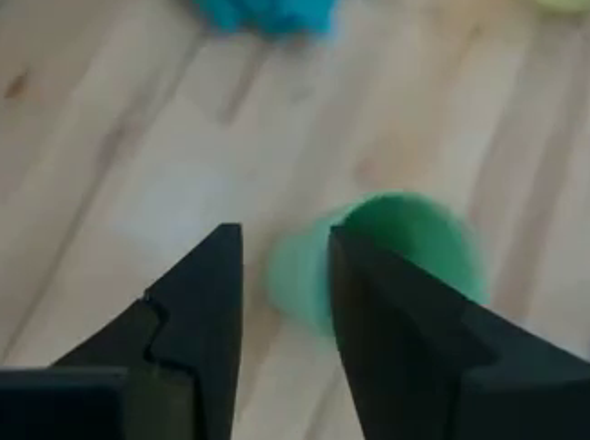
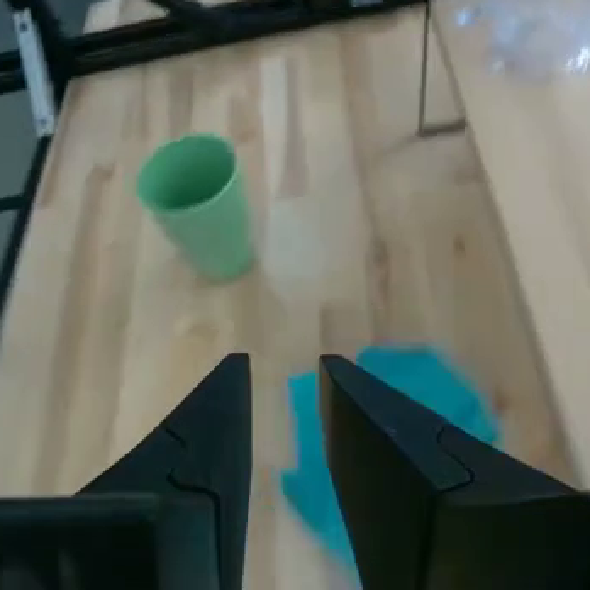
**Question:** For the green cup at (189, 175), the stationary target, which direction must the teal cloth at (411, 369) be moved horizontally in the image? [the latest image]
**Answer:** Left

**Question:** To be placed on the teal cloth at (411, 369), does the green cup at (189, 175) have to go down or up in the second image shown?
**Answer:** Down

